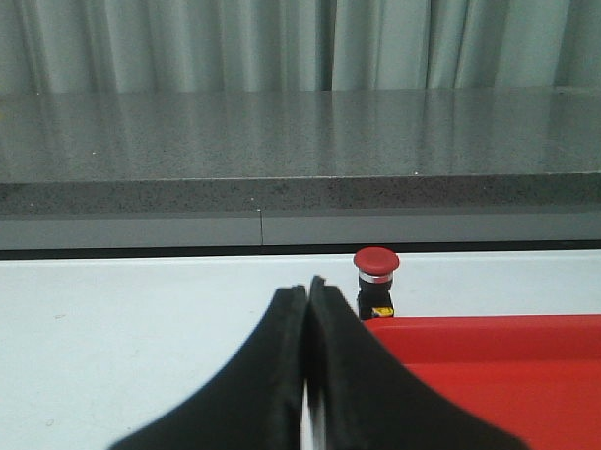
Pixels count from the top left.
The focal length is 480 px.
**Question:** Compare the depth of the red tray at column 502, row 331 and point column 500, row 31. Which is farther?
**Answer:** Point column 500, row 31

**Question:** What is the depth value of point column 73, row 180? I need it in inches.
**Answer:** 21.3 inches

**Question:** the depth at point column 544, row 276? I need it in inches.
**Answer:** 20.4 inches

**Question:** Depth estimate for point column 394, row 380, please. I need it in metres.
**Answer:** 0.077 metres

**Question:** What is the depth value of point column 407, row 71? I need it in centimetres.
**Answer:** 109.8 centimetres

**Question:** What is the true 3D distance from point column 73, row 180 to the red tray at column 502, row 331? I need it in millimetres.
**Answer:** 461 millimetres

